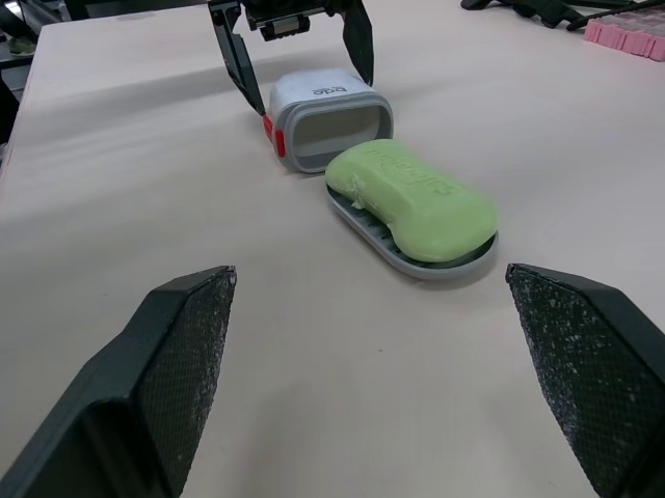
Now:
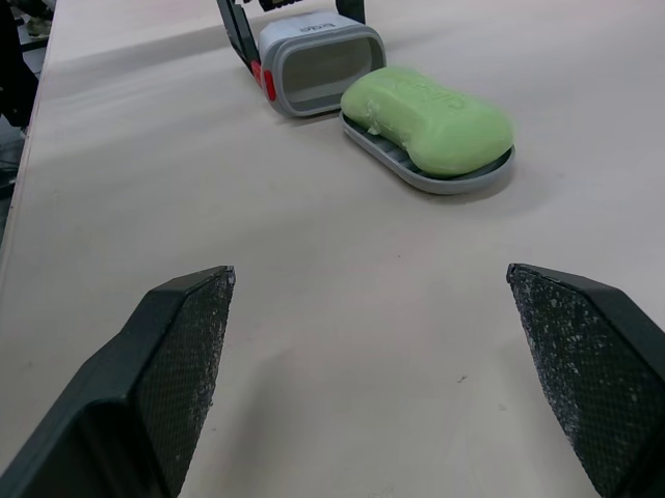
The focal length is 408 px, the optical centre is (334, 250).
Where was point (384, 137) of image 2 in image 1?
[369, 212]
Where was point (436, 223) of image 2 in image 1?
[418, 310]
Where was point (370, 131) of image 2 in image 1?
[354, 205]
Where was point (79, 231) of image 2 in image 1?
[49, 300]
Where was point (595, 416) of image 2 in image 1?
on the gripper
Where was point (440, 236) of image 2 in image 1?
[421, 326]
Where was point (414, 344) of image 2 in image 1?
[392, 456]
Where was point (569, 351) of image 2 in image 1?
on the gripper
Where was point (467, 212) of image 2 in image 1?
[448, 299]
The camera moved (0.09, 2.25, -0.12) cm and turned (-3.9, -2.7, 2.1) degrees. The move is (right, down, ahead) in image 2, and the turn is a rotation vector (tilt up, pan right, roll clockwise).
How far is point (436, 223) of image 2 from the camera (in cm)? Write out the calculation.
Same point in image 1: (418, 310)
Lens distortion: small
Without the rotation = (418, 310) rotated by (3.9, 2.7, -2.1) degrees = (439, 279)
Shift in y = 279 - 223 = 56 px
Pixels from centre = 279 - 250 = 29 px
Depth = (focal length * move down - pixels from centre * move ahead) / shift = (408 * 2.25 - 29 * (-0.12)) / 56 = (918 - (-3.48)) / 56 = 921.48 / 56 = 16.5 cm
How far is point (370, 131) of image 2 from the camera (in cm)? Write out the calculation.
Same point in image 1: (354, 205)
Lens distortion: small
Without the rotation = (354, 205) rotated by (3.9, 2.7, -2.1) degrees = (371, 175)
Shift in y = 175 - 131 = 44 px
Pixels from centre = 175 - 250 = -75 px
Depth = (focal length * move down - pixels from centre * move ahead) / shift = (408 * 2.25 - (-75) * (-0.12)) / 44 = (918 - 9) / 44 = 909 / 44 = 20.7 cm
